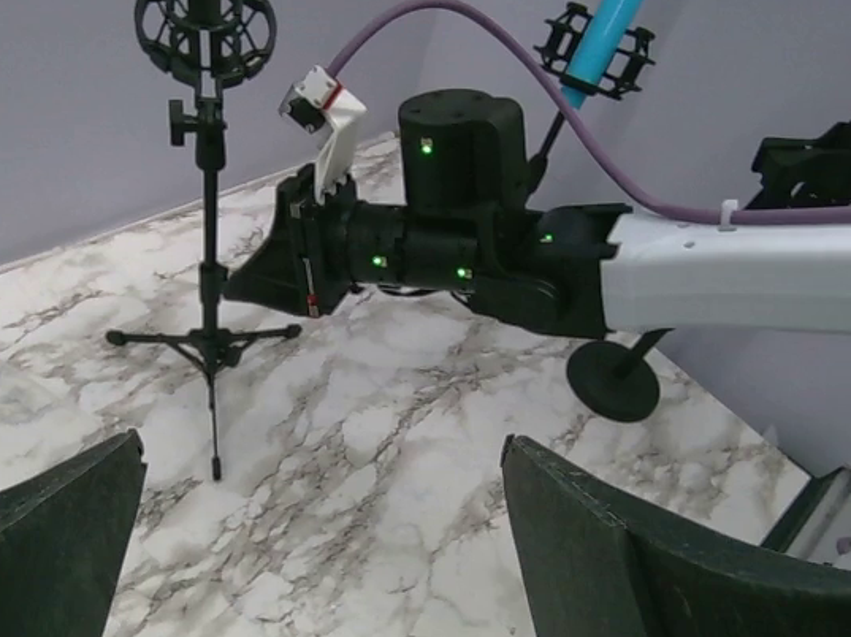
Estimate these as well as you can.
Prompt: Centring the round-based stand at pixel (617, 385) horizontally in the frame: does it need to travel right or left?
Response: left

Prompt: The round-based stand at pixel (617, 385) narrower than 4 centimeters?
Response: no

